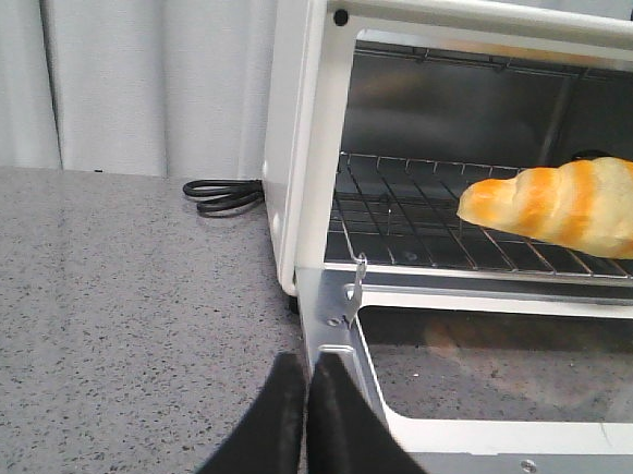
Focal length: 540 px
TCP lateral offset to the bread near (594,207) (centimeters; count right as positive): 16
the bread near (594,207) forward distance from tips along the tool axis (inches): 8
